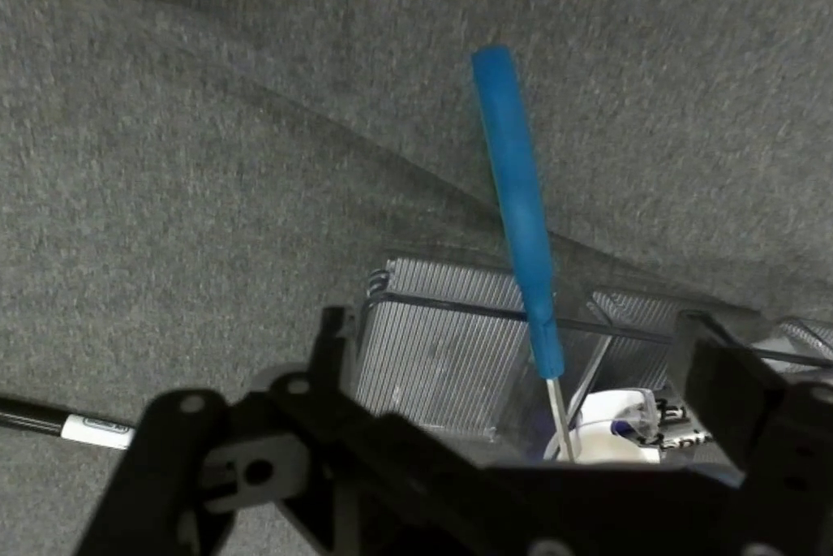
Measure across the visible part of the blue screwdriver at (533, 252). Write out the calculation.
True size ≈ 1.3 cm
Edges: (511, 257), (550, 250)
Size in pixels = √((550 − 511)² + (257 − 250)²) = 40 px
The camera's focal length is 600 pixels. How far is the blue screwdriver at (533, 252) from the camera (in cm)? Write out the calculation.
Distance from the camera = focal length × true size ÷ size in pixels = 600 × 1.3 ÷ 40 = 19.5 cm
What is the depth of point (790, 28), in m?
0.245
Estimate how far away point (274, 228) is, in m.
0.276
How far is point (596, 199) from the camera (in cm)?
27.9
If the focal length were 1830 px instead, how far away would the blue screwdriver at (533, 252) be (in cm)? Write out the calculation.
Distance from the camera = focal length × true size ÷ size in pixels = 1830 × 1.3 ÷ 40 = 59.5 cm
